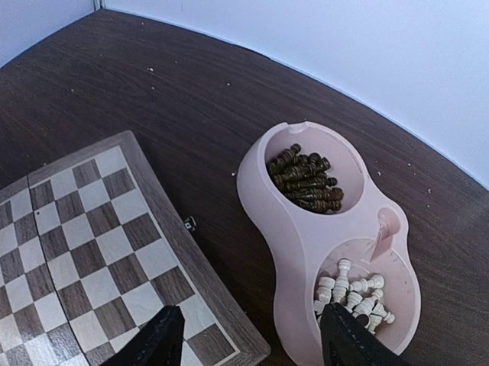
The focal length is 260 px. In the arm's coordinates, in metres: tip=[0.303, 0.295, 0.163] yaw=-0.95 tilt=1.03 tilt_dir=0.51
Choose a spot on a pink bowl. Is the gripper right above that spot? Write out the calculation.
Pink bowl: at (260, 191)
Going straight down, the gripper lands at: (226, 329)
Error right in the picture ≈ 0.030 m
Error up in the picture ≈ 0.131 m
Picture right, in the arm's axes = (cos(yaw), sin(yaw)) = (cos(-0.95), sin(-0.95)) = (0.582, -0.813)
Picture up, in the arm's axes = (-sin(yaw), cos(yaw)) = (0.813, 0.582)
Move = error right * picture right + error up * picture up = 0.030 * (0.582, -0.813) + 0.131 * (0.813, 0.582) = (0.124, 0.052) m
Goal = tip + move = (0.303, 0.295) + (0.124, 0.052) = (0.427, 0.347) m
Length of the move = sqrt(0.124^2 + 0.052^2) = 0.134 m
Lined up (within 0.02 m)? 0.134 >= 0.02, so no
